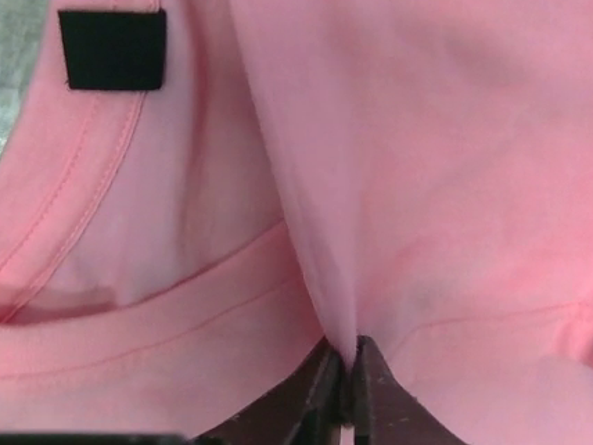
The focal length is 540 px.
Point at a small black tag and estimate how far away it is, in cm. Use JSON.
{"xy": [115, 50], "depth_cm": 11.3}
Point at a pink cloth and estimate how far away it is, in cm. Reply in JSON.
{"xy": [488, 160], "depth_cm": 16.6}
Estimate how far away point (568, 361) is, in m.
0.22
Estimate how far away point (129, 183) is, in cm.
13.1
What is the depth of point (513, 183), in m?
0.17
